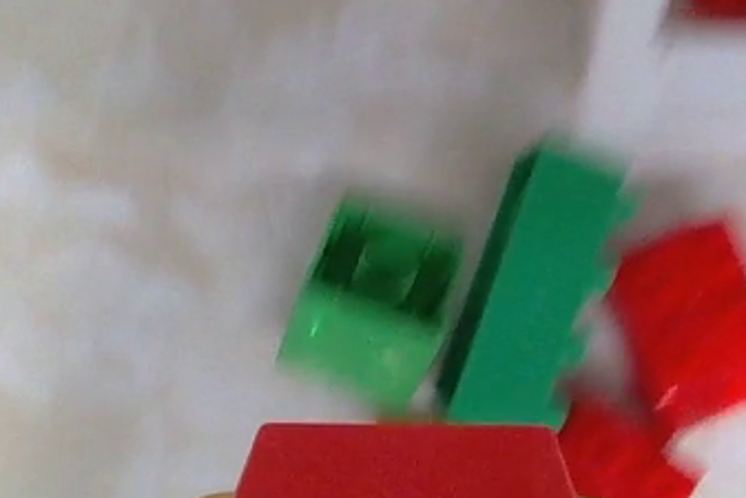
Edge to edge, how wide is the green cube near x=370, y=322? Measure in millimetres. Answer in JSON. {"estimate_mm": 31}
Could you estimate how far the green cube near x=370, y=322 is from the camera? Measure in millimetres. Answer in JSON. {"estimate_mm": 181}
